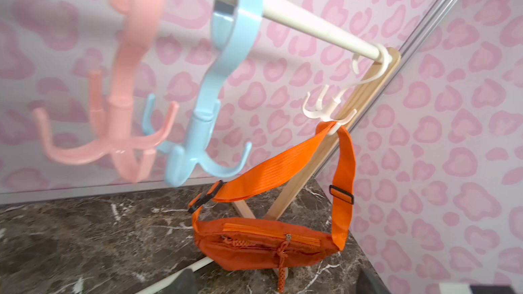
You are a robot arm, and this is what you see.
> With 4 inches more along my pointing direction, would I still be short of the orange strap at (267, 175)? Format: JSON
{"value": true}
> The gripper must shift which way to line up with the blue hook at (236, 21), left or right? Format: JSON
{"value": "left"}
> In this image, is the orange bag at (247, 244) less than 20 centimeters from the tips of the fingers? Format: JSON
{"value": false}
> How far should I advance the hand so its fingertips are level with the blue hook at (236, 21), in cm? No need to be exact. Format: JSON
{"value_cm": 7}
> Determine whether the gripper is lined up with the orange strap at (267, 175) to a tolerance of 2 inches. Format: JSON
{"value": false}
